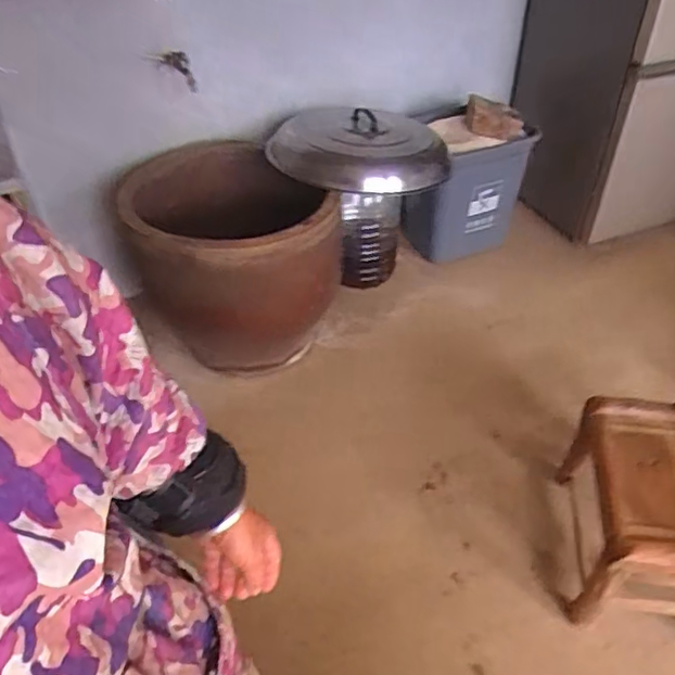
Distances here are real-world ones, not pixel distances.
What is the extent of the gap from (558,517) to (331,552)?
0.53 metres

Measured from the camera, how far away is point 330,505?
1.46 m

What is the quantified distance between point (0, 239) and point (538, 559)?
4.708 feet

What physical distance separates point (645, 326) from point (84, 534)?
1987 millimetres

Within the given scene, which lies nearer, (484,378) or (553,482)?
(553,482)

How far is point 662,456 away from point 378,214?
979 mm

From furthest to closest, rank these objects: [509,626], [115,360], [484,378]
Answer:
1. [484,378]
2. [509,626]
3. [115,360]

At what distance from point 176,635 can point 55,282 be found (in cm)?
25.4

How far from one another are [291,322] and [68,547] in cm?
133.9

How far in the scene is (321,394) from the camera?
5.733 ft

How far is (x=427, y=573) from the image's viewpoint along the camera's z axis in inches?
52.93

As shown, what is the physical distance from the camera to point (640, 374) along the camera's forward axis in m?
1.79

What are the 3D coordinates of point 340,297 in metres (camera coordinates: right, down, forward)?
(0.008, -0.122, 1.932)

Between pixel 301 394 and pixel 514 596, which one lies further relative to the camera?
pixel 301 394

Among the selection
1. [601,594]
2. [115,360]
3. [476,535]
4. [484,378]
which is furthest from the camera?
[484,378]

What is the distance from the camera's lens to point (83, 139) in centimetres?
159.0

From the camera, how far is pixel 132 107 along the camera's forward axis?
60.17 inches

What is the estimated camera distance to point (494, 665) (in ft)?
4.02

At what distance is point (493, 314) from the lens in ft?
6.17

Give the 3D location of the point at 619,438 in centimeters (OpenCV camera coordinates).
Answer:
(56.8, 20.5, 126.5)

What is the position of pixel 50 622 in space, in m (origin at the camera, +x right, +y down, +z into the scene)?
(-0.111, 0.110, 0.242)

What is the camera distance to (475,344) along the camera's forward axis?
1842 mm

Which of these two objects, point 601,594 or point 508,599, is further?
point 508,599
